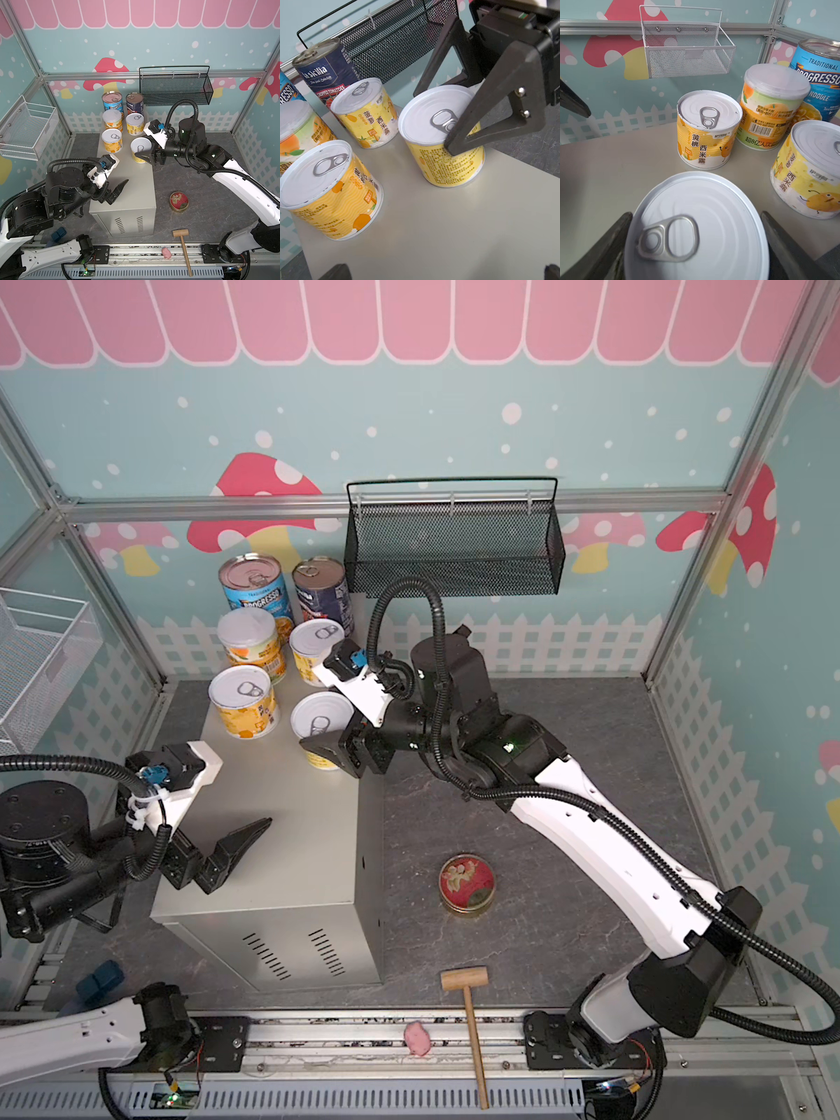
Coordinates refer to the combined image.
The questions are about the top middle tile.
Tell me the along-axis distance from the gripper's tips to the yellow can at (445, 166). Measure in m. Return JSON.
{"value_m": 0.095}
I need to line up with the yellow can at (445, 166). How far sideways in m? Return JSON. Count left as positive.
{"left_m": -0.003}
